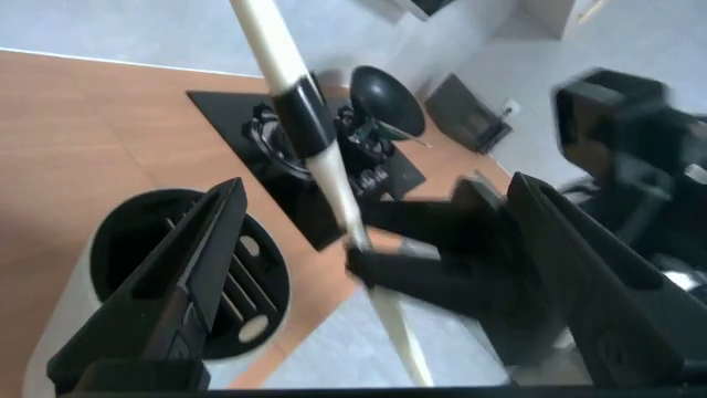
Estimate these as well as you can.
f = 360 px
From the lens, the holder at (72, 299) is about 22 centimetres away.
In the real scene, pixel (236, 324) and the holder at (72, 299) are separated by 10 centimetres, point to point.
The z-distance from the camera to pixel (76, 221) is 41 centimetres.
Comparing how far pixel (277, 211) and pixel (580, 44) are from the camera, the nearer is pixel (277, 211).
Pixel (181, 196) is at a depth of 26 centimetres.
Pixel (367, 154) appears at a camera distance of 82 centimetres.
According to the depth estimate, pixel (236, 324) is 23 centimetres from the camera.
